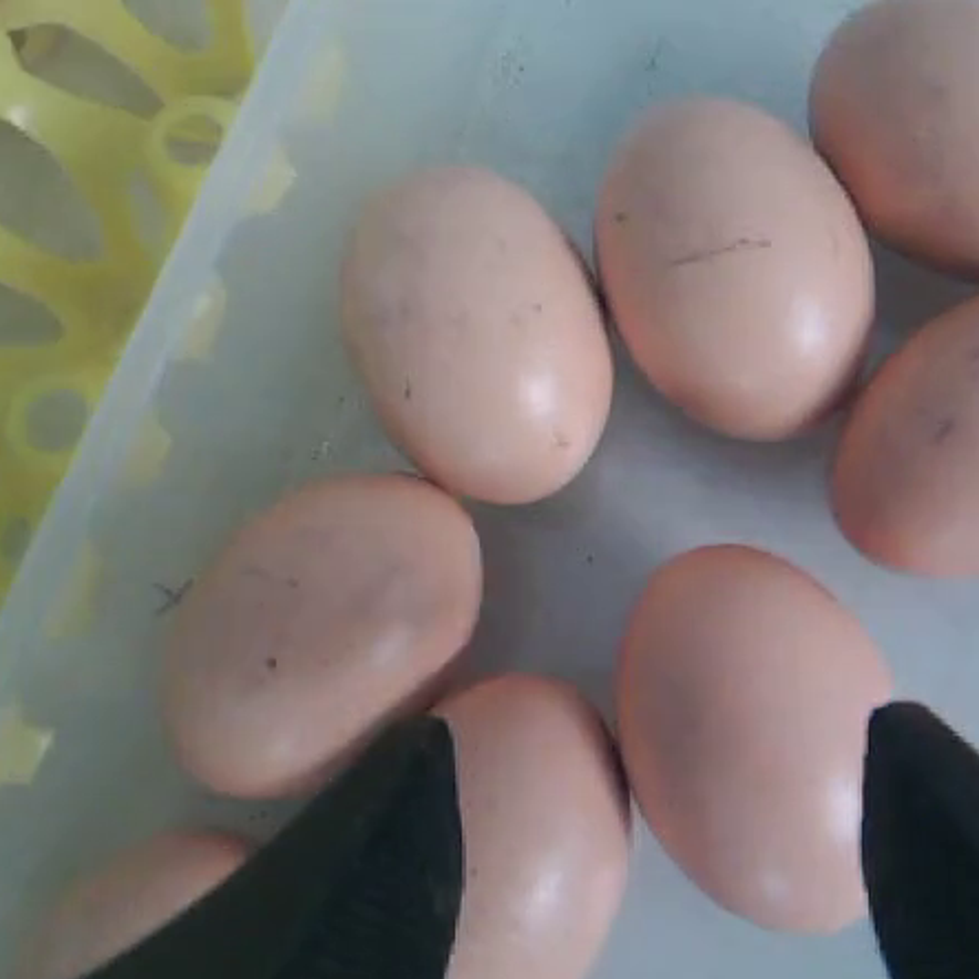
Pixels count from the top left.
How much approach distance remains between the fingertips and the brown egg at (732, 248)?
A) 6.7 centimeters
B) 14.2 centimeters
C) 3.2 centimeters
A
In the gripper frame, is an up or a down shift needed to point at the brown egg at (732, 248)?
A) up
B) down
A
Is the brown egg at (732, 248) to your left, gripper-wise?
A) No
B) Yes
A
